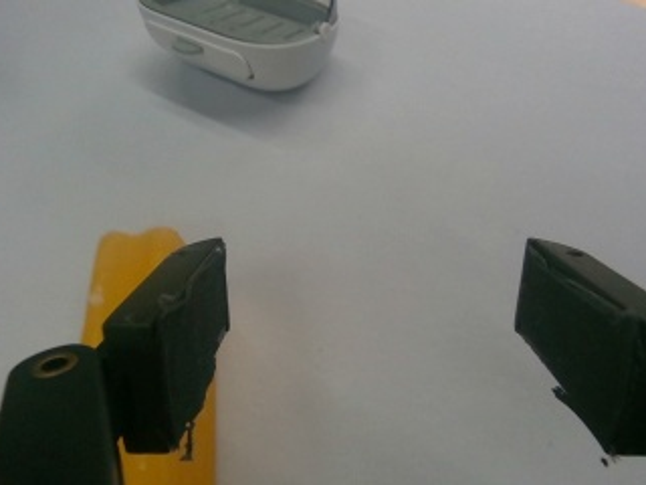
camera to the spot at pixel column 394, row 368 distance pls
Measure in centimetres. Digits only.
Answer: 19.8
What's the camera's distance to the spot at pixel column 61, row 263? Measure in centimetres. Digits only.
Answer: 24.2
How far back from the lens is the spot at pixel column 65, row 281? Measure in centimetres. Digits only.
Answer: 23.7
